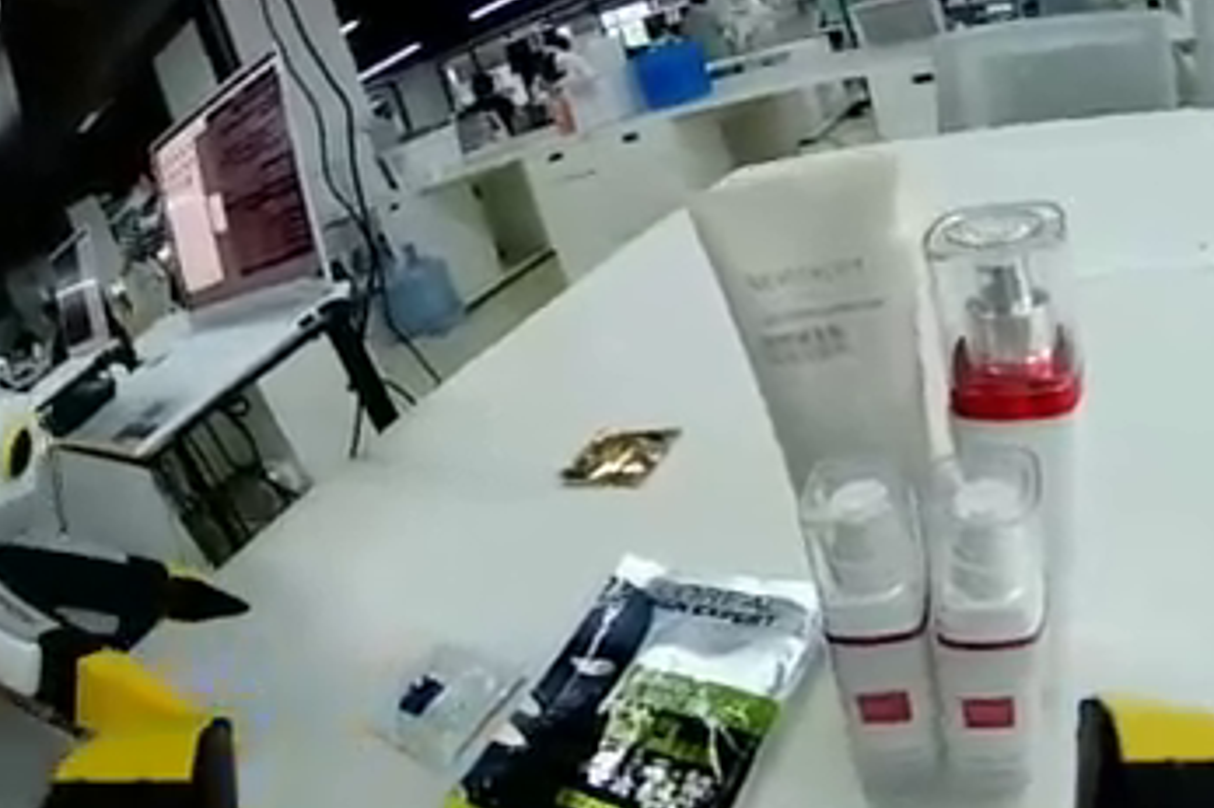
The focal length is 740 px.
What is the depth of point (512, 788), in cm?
25.7
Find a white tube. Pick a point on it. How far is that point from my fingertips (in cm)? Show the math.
Where the fingertips would meet: at (714, 690), depth ≈ 12.8 cm
White tube: at (806, 236), depth ≈ 19.1 cm
Forward = object depth − fingertip depth = 19.1 − 12.8 = 6.3 cm
Right of the fingertips ≈ 2.9 cm
Down from the fingertips ≈ -9.6 cm
Total distance = √(forward² + right² + down²) = √(6.3² + 2.9² + (-9.6)²) = 11.8 cm
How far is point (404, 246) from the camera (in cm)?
340.2
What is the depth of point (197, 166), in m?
0.674
